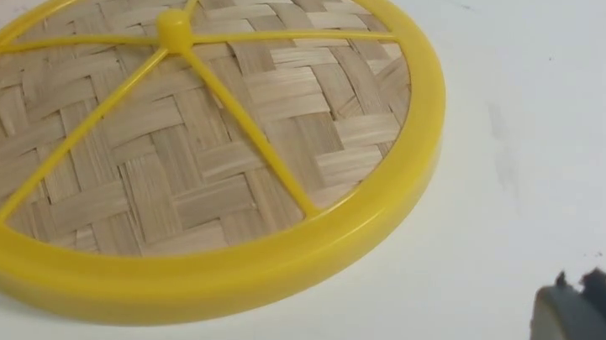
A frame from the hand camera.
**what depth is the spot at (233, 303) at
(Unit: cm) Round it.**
Around 26 cm.

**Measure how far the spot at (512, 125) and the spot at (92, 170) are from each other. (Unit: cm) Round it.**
Around 17 cm.

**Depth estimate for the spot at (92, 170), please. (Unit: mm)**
Around 279 mm.

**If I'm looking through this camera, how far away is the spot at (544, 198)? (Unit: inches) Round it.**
Around 12 in.

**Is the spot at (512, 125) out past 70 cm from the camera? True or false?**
False.

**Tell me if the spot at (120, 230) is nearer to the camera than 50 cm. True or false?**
True.

